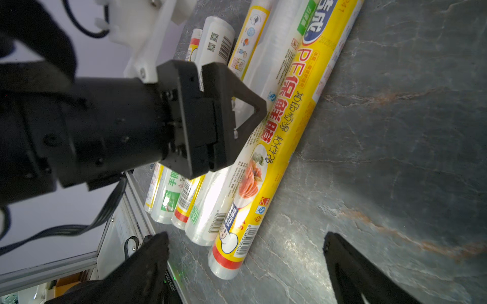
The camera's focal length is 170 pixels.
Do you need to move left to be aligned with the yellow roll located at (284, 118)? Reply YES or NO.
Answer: NO
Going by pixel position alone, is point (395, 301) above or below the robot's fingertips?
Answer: below
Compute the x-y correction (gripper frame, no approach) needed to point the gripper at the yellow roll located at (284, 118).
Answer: right: 3.7 cm and up: 3.8 cm
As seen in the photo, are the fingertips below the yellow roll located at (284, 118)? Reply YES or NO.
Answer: YES
